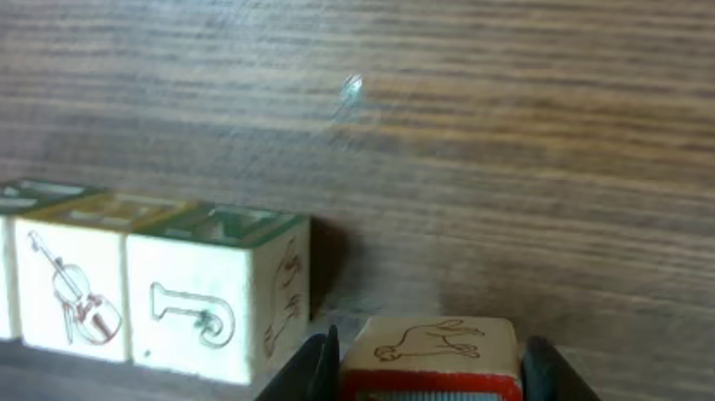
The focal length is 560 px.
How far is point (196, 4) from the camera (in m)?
0.139
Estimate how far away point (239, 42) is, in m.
0.138
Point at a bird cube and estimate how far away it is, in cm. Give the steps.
Pixel: (430, 369)
Edges: (340, 393), (520, 393)
Size in the image = 520 − 340 = 180 px
True size ≈ 2.7 cm
Depth = focal length × true size / size in the image = 560 × 2.7 / 180 = 8.4 cm
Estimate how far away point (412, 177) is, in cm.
13.4
